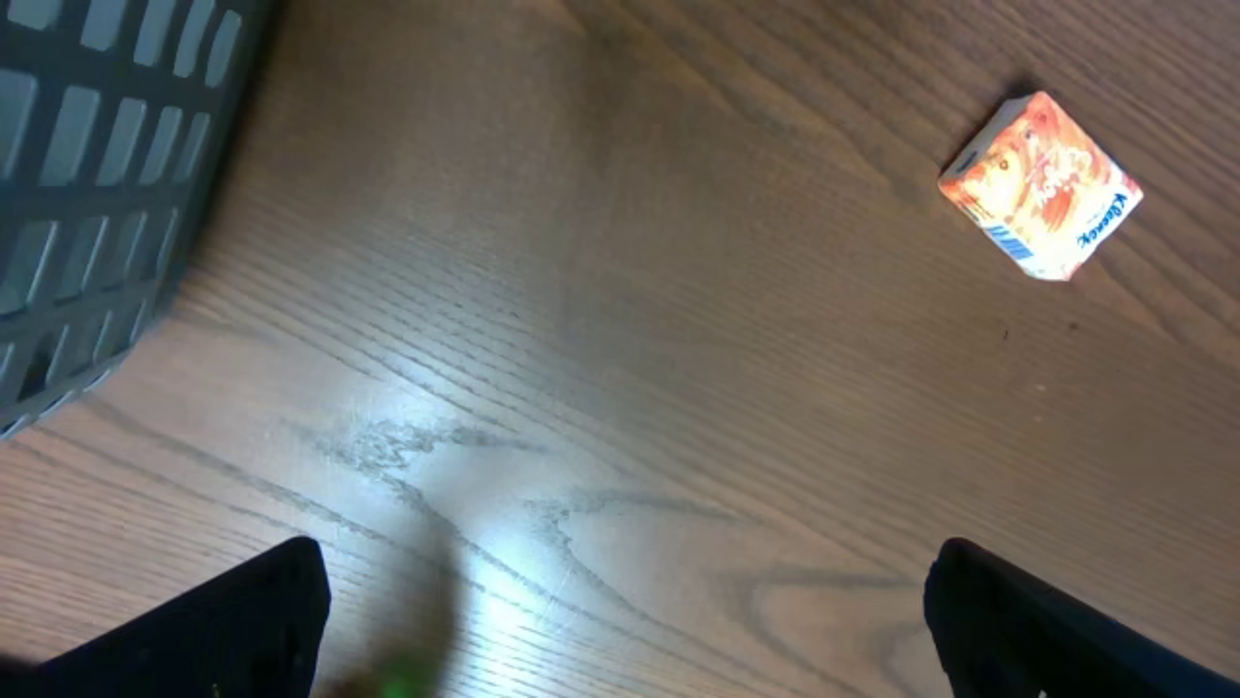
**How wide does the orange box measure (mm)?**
roughly 74 millimetres

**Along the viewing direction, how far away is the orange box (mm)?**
roughly 278 millimetres

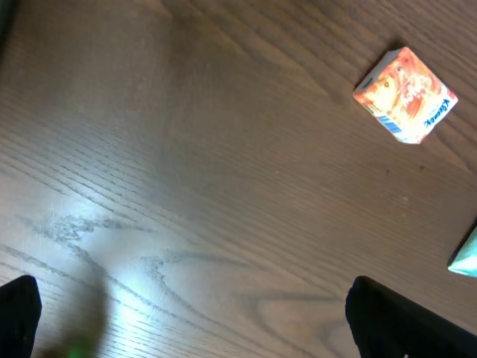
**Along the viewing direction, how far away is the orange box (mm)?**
roughly 278 millimetres

